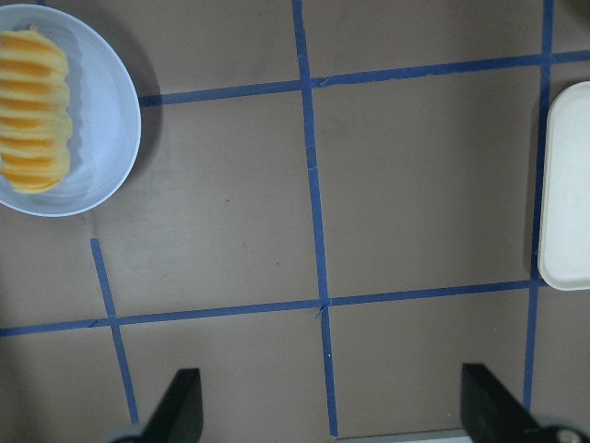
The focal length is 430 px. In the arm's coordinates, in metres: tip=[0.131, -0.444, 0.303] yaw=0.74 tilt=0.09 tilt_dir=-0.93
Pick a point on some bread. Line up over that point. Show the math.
Bread: at (35, 122)
Going straight down, the gripper lands at: (310, 215)
Offset right in the picture ≈ -0.260 m
Offset up in the picture ≈ 0.105 m
Picture right, in the arm's axes = (cos(yaw), sin(yaw)) = (cos(0.74), sin(0.74)) = (0.738, 0.674)
Picture up, in the arm's axes = (-sin(yaw), cos(yaw)) = (-0.674, 0.738)
Move = offset right × picture right + offset up × picture up = -0.260 × (0.738, 0.674) + 0.105 × (-0.674, 0.738) = (-0.263, -0.098) m
Target = tip + move = (0.131, -0.444) + (-0.263, -0.098) = (-0.132, -0.542) m
Length of the move = √((-0.263)² + (-0.098)²) = 0.281 m
Lined up before moving (within 0.02 m)? 0.281 ≥ 0.02, so no
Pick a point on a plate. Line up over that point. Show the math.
Plate: at (564, 240)
Going straight down, the gripper lands at: (310, 215)
Offset right in the picture ≈ 0.280 m
Offset up in the picture ≈ -0.034 m
Picture right, in the arm's axes = (cos(yaw), sin(yaw)) = (cos(0.74), sin(0.74)) = (0.738, 0.674)
Picture up, in the arm's axes = (-sin(yaw), cos(yaw)) = (-0.674, 0.738)
Move = offset right × picture right + offset up × picture up = 0.280 × (0.738, 0.674) + (-0.034) × (-0.674, 0.738) = (0.230, 0.164) m
Target = tip + move = (0.131, -0.444) + (0.230, 0.164) = (0.361, -0.280) m
Length of the move = √(0.230² + 0.164²) = 0.282 m
Lined up before moving (within 0.02 m)? 0.282 ≥ 0.02, so no
